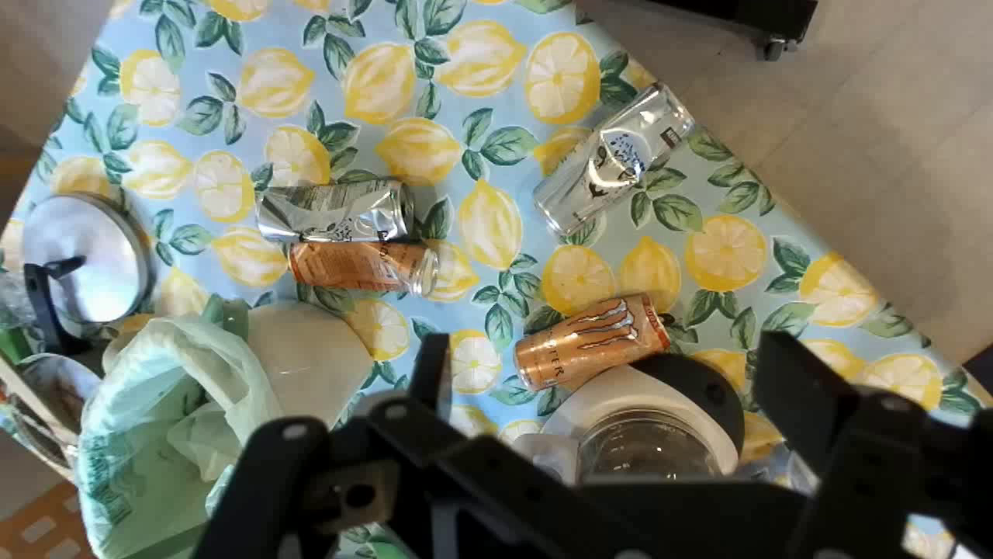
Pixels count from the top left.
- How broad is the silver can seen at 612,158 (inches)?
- 2.4in
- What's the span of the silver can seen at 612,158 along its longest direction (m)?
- 0.151m
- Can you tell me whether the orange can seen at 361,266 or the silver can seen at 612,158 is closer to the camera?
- the silver can
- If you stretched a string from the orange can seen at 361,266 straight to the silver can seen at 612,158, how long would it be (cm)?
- 28.3cm
